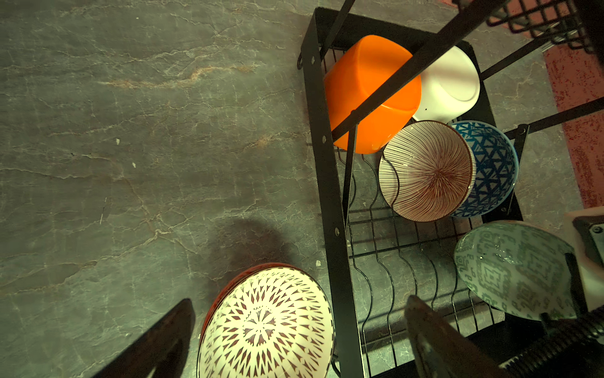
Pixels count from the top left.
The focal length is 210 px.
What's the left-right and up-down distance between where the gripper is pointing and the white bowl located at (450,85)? Right: 8.2in, then up: 2.9in.
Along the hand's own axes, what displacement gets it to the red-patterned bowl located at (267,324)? Left: 1.3in, then down: 4.9in, then forward: 2.8in.
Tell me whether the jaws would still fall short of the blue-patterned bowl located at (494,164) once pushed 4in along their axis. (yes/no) Yes.
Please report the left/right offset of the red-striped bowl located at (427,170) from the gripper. Right: 6.9in.
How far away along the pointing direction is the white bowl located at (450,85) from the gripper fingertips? Roughly 10.1in.
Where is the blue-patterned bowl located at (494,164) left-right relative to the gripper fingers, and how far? Right: 9.1in.
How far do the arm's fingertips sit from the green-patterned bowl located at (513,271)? Roughly 12.6in.
